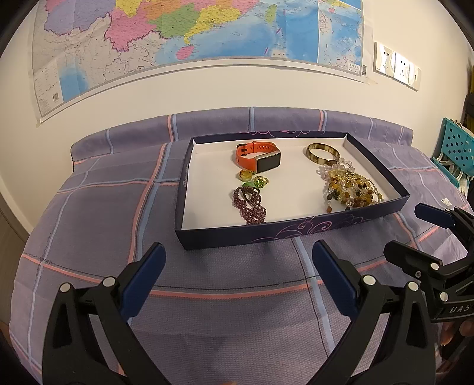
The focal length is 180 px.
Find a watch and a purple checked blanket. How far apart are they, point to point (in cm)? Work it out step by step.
Watch: pixel (269, 160), depth ≈ 24.4 cm
Purple checked blanket: pixel (249, 314), depth ≈ 12.0 cm
Offset across the image ≈ 14.3 cm
Depth offset = 24.4 − 12.0 = 12.4 cm
Straight-line distance = √(offset across the image² + depth offset²) = √(14.3² + 12.4²) = 18.9 cm
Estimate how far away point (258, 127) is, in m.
0.369
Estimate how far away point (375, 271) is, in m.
0.134
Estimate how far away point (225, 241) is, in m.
0.162
